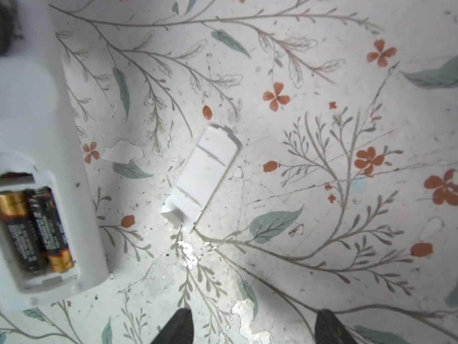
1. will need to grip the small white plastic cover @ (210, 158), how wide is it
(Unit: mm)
Roughly 24 millimeters.
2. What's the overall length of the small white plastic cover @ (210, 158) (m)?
Roughly 0.063 meters.
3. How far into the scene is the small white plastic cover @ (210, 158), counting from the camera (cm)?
Roughly 13.2 centimeters.
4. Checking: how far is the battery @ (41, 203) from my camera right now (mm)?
Roughly 113 millimeters.
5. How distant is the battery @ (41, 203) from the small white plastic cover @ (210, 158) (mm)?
Roughly 88 millimeters.
